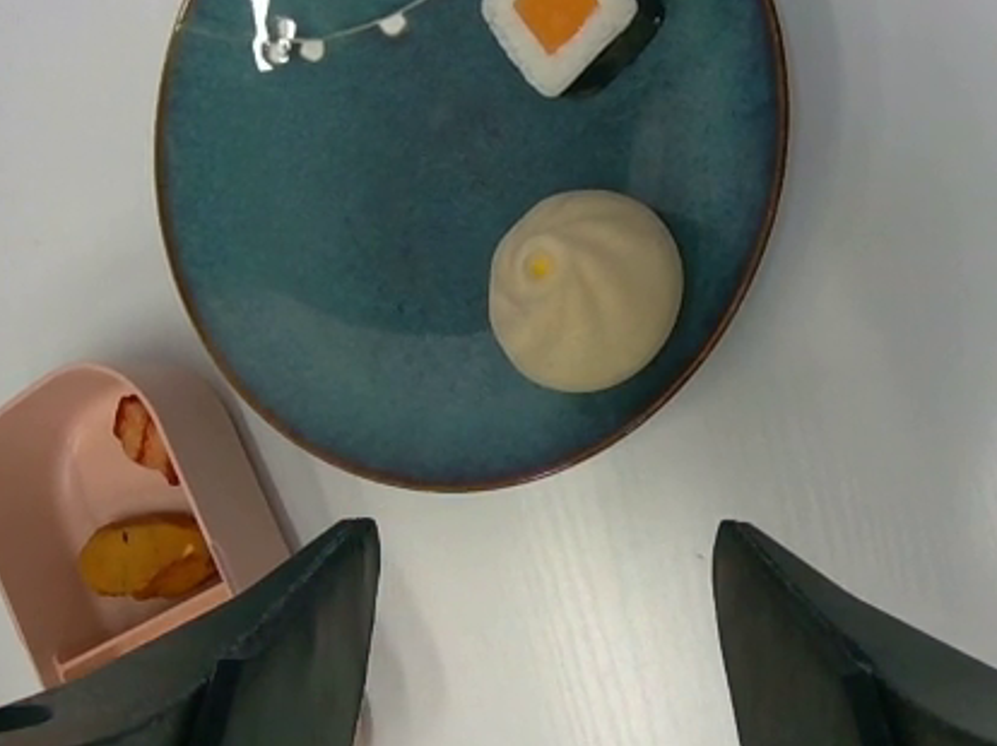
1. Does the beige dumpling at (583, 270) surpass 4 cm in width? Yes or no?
Yes.
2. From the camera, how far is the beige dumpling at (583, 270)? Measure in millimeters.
It's roughly 254 mm from the lens.
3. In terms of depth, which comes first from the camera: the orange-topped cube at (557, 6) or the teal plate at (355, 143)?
The orange-topped cube.
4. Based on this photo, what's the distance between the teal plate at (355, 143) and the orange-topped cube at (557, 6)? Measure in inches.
Roughly 3.6 in.
